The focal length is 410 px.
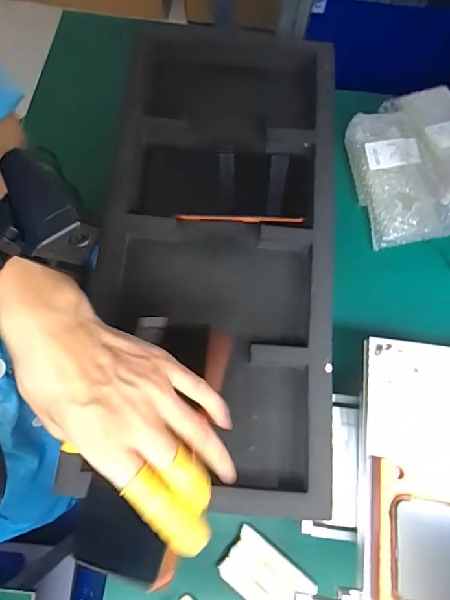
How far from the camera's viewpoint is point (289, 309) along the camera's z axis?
0.393 m

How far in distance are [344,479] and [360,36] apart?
0.674 m

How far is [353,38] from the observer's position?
0.683 m

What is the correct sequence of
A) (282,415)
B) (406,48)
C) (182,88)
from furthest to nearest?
(406,48) > (182,88) > (282,415)

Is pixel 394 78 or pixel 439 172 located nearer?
pixel 439 172

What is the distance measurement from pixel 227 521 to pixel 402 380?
24.0 centimetres

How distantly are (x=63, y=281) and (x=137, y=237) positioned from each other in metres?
0.173

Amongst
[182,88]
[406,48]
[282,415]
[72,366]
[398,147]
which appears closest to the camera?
[72,366]

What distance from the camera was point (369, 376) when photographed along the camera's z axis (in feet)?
1.286

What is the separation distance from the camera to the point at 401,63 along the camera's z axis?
0.718m

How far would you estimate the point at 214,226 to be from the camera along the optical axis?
16.28 inches

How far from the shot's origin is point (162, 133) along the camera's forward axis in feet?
1.447

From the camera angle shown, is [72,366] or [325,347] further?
[325,347]

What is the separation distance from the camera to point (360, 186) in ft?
1.806

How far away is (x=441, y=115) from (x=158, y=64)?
375 mm

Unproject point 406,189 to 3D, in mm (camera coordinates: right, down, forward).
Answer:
(229, -140, 525)

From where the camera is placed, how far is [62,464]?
32.4cm

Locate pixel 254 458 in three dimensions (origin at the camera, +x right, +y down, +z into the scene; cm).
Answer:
(2.5, 13.4, 35.0)

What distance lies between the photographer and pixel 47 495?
539 mm

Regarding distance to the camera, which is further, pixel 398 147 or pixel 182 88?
pixel 398 147

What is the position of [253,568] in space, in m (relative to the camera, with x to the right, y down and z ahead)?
(0.029, 0.282, 0.435)

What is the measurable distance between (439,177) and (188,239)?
0.347 metres
